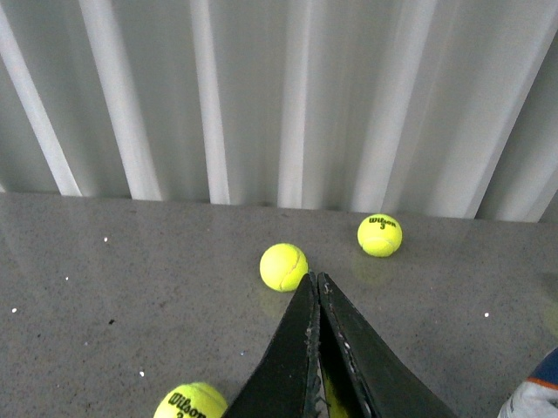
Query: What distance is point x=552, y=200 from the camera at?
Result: 656 millimetres.
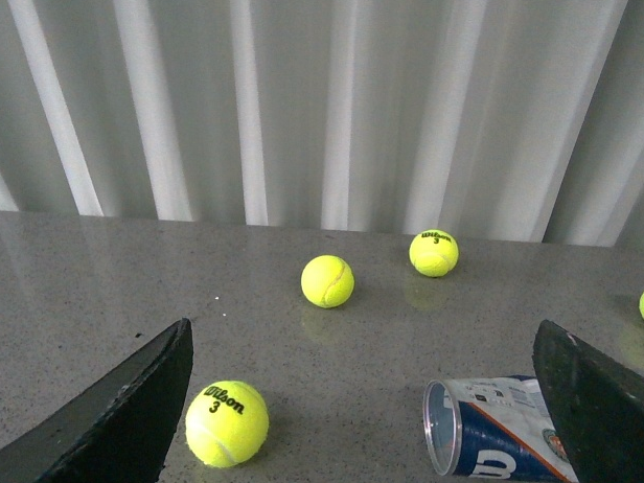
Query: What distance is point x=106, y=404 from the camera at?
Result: 69 millimetres.
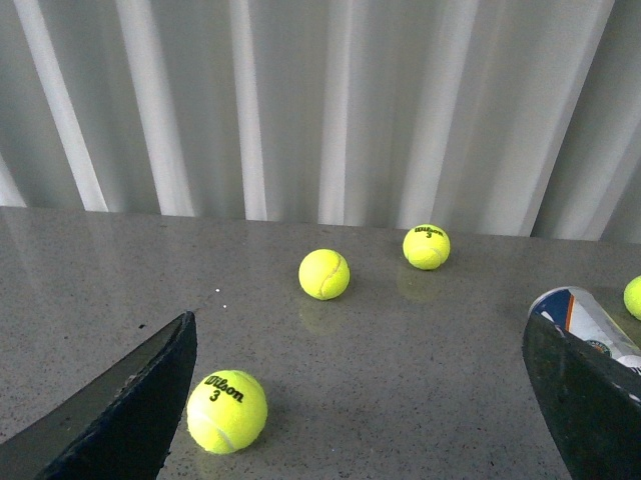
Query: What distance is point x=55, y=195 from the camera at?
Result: 743 millimetres.
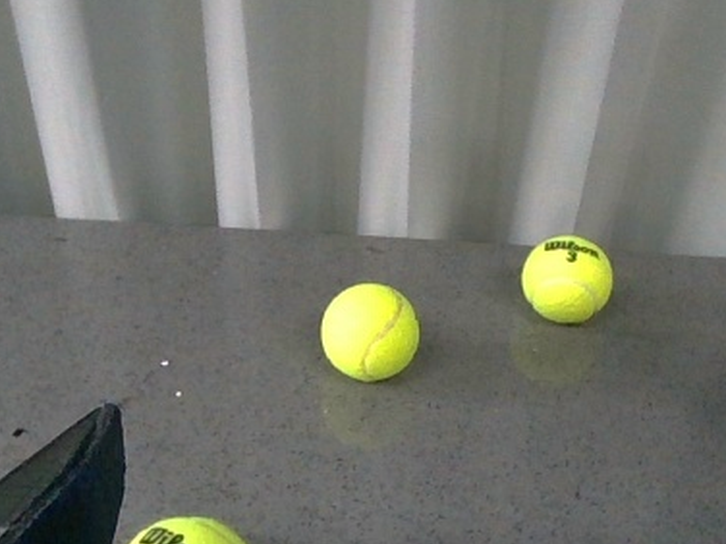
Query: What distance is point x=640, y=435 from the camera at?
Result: 504 millimetres.
